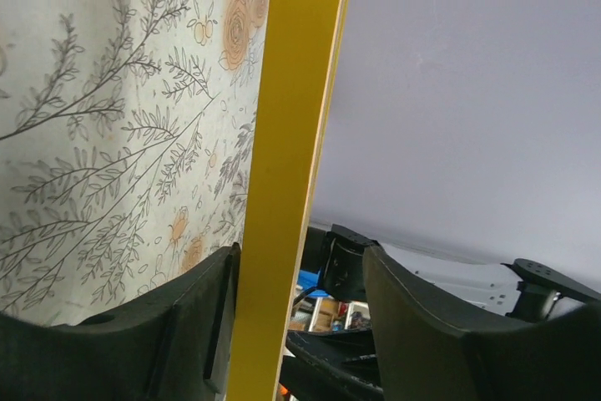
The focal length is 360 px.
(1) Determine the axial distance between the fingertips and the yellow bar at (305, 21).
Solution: For the fingertips to be even with the yellow bar at (305, 21), the arm must advance 1.5cm.
